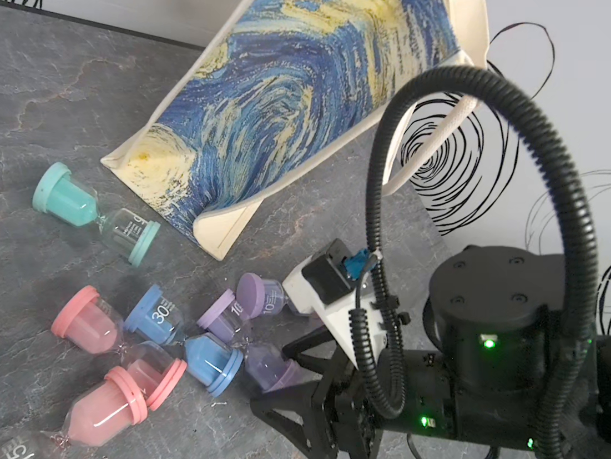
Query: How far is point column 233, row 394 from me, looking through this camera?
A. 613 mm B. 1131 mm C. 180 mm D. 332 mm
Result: D
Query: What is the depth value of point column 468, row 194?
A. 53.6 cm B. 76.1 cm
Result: B
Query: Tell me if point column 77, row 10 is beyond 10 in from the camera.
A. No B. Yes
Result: B
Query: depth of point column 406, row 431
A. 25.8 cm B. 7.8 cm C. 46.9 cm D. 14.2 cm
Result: A
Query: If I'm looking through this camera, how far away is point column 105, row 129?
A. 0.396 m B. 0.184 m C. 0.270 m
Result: A
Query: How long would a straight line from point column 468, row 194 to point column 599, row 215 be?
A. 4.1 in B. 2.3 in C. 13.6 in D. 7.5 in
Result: D
